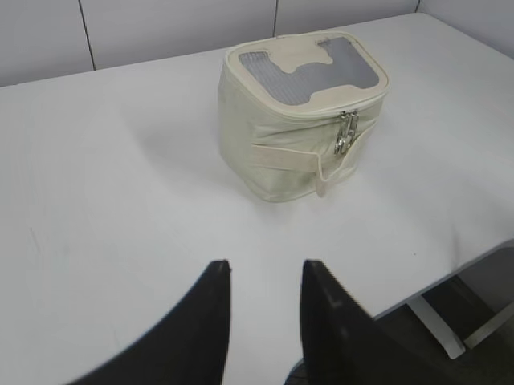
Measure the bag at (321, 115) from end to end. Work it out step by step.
Real size ≈ 19.9 cm
Edges: (220, 121), (379, 112)
Size in pixels = √((379 − 220)² + (121 − 112)²) = 159 px
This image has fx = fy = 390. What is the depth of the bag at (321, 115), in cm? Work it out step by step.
Depth = focal length × real size ÷ size in pixels = 390 × 19.9 ÷ 159 = 48.8 cm
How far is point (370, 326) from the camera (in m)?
0.082
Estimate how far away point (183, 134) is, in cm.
59.3
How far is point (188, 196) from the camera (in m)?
0.509
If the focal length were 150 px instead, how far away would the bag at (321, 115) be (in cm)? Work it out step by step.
Depth = focal length × real size ÷ size in pixels = 150 × 19.9 ÷ 159 = 18.8 cm
